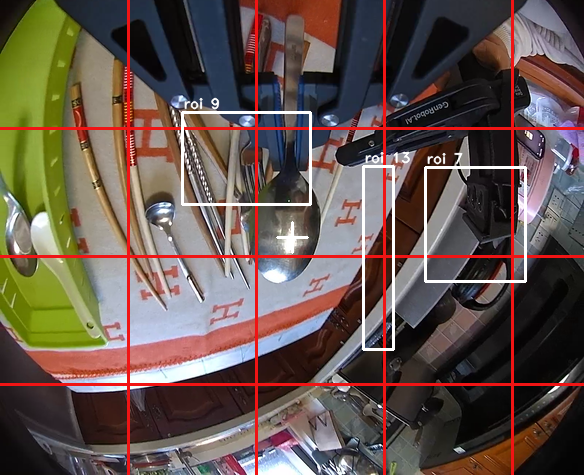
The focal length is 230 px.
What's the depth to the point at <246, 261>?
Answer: Around 25.3 cm.
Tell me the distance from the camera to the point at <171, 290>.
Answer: 21.0 cm.
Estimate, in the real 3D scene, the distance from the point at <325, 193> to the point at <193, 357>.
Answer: They're about 33.8 cm apart.
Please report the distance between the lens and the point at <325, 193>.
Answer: Maybe 26.6 cm.
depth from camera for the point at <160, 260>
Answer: The point at <160, 260> sits about 18.4 cm away.
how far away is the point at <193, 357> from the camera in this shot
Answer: I'd say 30.4 cm.
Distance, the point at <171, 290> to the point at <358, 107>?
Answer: I'd say 23.8 cm.
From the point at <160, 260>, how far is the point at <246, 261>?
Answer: Best guess: 10.0 cm.
